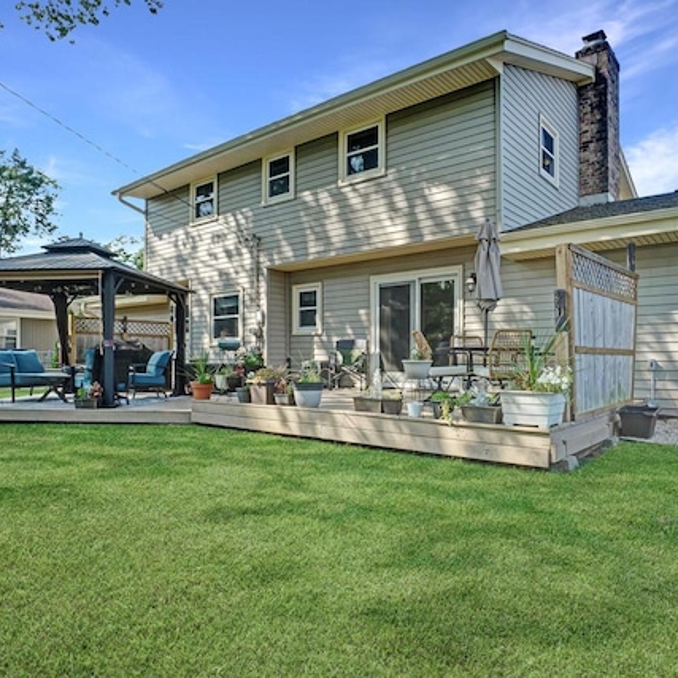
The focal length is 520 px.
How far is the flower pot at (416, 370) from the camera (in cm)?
590.6
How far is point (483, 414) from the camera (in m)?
4.570
